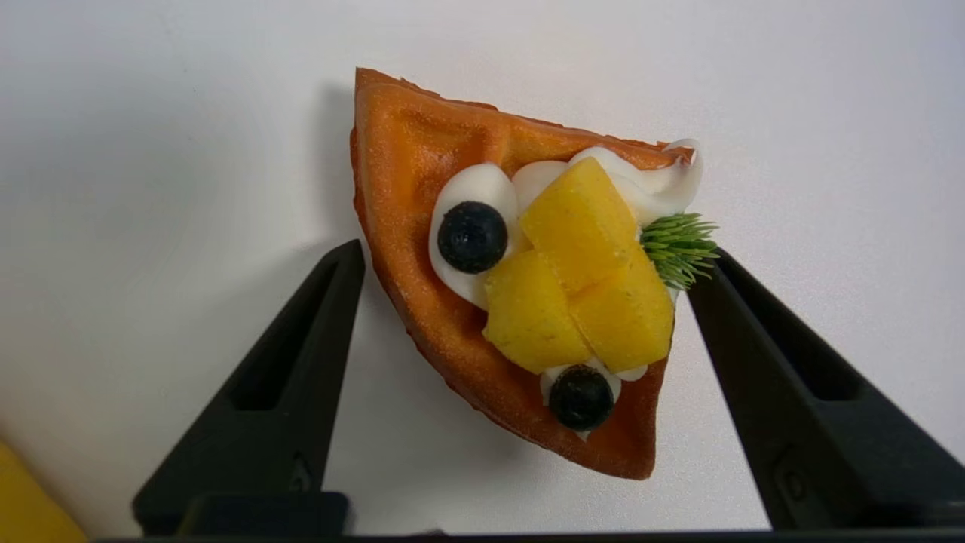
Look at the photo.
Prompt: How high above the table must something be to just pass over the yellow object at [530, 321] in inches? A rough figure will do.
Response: 2 inches.

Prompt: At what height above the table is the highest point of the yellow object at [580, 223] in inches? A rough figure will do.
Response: 2 inches.

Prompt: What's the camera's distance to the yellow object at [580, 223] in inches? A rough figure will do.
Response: 3 inches.

